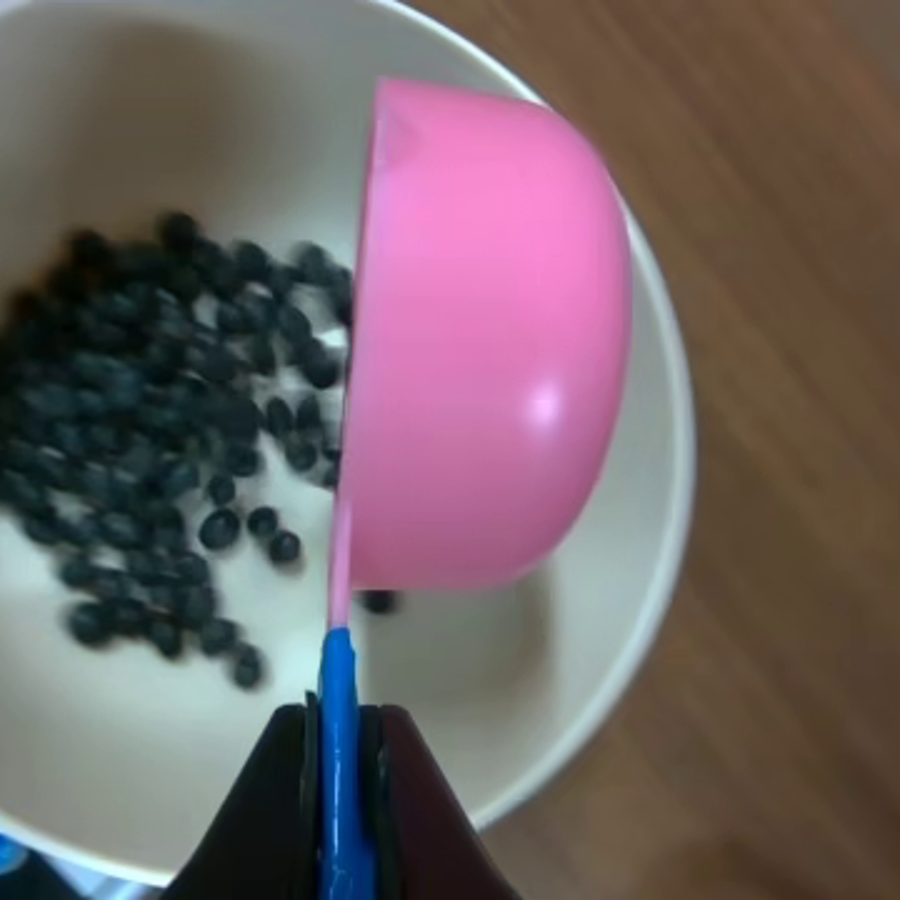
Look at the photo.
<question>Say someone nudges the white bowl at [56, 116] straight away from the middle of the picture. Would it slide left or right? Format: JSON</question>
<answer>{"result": "left"}</answer>
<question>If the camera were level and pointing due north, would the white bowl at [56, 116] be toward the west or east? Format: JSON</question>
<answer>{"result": "west"}</answer>
